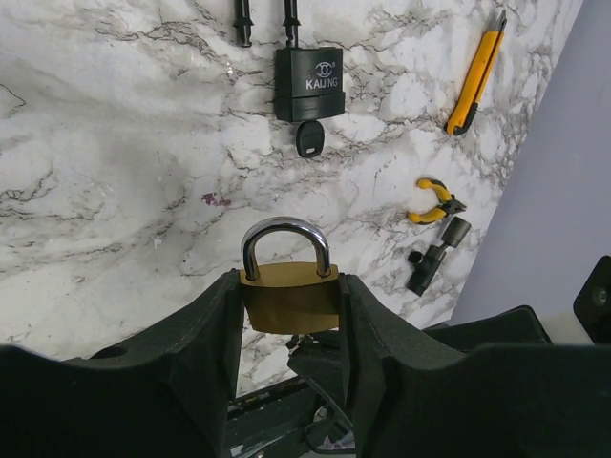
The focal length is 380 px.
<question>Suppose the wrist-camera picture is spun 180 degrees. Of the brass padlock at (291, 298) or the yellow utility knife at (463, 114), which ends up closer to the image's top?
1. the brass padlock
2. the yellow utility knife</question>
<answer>1. the brass padlock</answer>
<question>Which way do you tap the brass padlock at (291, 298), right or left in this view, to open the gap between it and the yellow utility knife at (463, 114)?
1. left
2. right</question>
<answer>1. left</answer>
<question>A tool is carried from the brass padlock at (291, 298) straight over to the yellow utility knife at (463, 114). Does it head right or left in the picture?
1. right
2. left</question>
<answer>1. right</answer>
